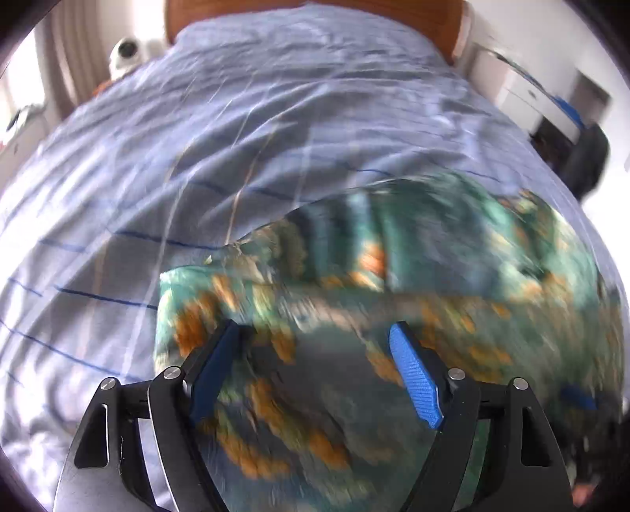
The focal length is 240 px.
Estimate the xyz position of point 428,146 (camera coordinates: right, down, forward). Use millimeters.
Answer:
(161, -162, 291)

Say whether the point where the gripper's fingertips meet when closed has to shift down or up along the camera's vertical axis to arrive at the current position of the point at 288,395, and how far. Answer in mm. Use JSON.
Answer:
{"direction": "down", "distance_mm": 25}

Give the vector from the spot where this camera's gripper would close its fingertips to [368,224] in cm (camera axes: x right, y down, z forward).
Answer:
(3.3, -5.7, 1.5)

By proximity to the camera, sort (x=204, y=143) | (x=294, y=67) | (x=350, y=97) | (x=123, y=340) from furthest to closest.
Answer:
(x=294, y=67)
(x=350, y=97)
(x=204, y=143)
(x=123, y=340)

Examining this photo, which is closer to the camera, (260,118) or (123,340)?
(123,340)

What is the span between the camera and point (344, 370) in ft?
0.344

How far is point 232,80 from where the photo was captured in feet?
1.197

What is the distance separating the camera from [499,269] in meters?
0.158

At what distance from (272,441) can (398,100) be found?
1.779 ft

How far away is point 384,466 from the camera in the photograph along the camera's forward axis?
82mm

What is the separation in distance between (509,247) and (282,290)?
0.195 metres

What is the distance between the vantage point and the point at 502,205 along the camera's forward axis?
0.587 feet

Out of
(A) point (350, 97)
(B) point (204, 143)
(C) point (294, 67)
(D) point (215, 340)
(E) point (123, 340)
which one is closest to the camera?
(D) point (215, 340)

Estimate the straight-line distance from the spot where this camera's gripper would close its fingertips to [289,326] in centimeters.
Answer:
2.3

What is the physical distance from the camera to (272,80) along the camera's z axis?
1.198 feet

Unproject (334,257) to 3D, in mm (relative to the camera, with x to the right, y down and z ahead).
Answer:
(11, -2, 134)

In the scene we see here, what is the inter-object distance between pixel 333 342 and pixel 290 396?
32 millimetres

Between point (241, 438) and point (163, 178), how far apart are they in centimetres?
19.9

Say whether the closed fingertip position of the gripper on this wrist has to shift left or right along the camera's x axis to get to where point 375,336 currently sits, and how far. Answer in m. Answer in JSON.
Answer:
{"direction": "right", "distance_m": 0.030}

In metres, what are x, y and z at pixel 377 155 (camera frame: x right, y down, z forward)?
(0.071, -0.120, 0.253)

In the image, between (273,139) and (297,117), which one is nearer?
(273,139)

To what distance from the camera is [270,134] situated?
23.8 cm

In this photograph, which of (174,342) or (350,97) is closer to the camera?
(174,342)

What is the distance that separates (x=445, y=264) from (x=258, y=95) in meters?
0.352

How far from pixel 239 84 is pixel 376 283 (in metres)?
0.442

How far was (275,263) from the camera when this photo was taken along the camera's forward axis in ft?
0.413

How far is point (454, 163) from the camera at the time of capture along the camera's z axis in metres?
0.277
